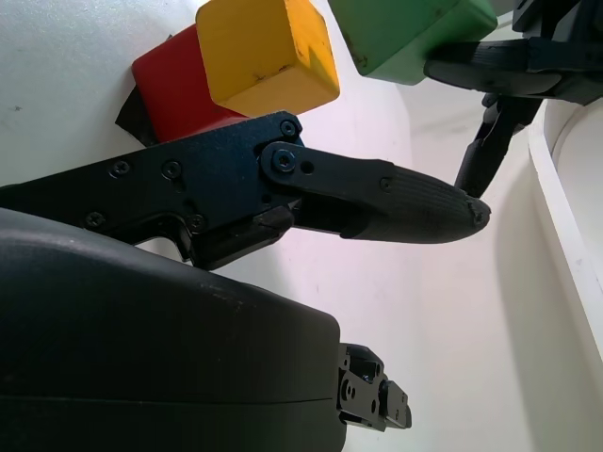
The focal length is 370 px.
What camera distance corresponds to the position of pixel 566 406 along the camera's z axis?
55.0 centimetres

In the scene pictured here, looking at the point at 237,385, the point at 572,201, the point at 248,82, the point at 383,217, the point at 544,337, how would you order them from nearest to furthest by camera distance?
the point at 237,385 → the point at 383,217 → the point at 248,82 → the point at 544,337 → the point at 572,201

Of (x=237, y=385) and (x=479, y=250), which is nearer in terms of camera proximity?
(x=237, y=385)

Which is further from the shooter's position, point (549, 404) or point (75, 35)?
point (549, 404)

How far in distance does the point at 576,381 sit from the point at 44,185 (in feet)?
2.332

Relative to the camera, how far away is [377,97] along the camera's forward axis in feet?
2.065

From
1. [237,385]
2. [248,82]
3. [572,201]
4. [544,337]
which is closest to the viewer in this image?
[237,385]

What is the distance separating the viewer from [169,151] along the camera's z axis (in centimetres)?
8.1

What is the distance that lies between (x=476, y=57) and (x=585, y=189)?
2.400 feet

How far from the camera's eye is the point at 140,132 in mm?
191

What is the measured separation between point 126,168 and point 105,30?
0.153m

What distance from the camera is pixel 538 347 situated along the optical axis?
1.955 feet

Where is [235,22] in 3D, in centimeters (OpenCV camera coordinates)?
(-3.3, -9.1, 16.3)

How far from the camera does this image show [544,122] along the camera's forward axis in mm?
663

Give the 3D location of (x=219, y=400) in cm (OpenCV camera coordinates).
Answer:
(-1.6, 3.1, 6.6)

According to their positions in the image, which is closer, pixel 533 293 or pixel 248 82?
pixel 248 82

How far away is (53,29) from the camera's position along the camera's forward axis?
0.160 meters

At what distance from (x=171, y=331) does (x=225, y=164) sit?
4.0 centimetres

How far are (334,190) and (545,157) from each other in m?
0.662

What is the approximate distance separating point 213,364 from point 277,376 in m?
0.017

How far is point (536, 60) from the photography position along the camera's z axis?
0.151m

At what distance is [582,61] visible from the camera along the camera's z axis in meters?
0.152

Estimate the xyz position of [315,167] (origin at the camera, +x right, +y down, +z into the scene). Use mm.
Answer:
(1, -15, 91)
